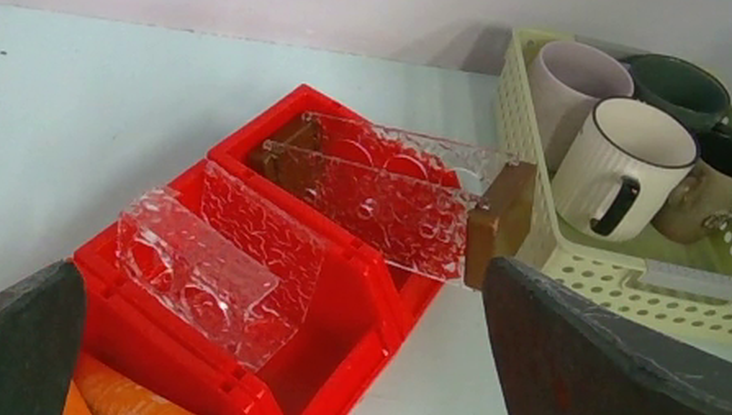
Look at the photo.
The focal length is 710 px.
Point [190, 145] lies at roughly 60.0 centimetres from the camera.
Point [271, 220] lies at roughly 45.3 centimetres from the camera.
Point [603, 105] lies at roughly 60.8 centimetres from the camera.
